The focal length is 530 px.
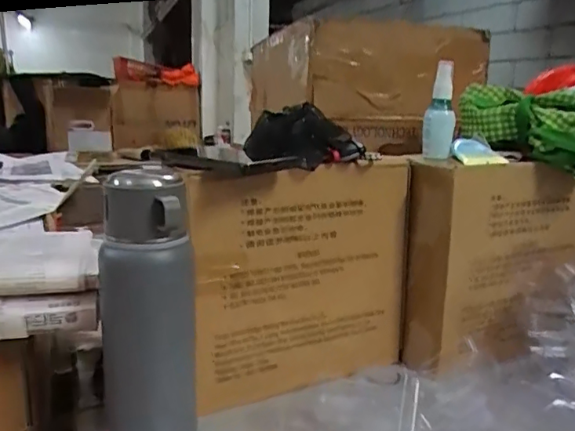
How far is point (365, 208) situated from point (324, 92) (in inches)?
8.91

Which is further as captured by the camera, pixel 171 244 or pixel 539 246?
pixel 539 246

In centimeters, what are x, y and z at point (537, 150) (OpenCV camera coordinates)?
(31.6, -8.2, 64.9)

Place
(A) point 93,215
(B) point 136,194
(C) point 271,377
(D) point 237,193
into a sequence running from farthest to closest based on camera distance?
(A) point 93,215 > (C) point 271,377 > (D) point 237,193 > (B) point 136,194

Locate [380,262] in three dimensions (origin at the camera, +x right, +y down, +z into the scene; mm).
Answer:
(116, 59, 654)

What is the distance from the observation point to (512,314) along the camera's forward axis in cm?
69.3

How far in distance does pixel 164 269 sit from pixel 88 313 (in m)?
0.10

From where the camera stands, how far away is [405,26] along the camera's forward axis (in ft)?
2.61

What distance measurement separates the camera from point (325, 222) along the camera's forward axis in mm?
616

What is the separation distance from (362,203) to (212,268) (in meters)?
0.20

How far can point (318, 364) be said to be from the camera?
64.7cm

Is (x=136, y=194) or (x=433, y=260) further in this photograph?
(x=433, y=260)

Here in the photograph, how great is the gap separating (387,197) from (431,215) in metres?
0.06

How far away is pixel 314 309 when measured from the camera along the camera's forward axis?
0.64 meters

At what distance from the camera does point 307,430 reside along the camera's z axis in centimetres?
54.2

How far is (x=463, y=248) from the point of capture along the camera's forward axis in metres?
0.64

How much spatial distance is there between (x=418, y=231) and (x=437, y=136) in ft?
0.41

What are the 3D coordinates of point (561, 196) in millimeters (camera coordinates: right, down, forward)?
(367, -26, 687)

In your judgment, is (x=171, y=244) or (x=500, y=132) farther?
(x=500, y=132)

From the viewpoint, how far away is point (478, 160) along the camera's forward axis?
2.083 ft

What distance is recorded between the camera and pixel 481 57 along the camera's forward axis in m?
0.86

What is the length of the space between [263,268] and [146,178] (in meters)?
0.19

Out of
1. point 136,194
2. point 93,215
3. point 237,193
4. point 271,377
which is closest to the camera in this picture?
point 136,194
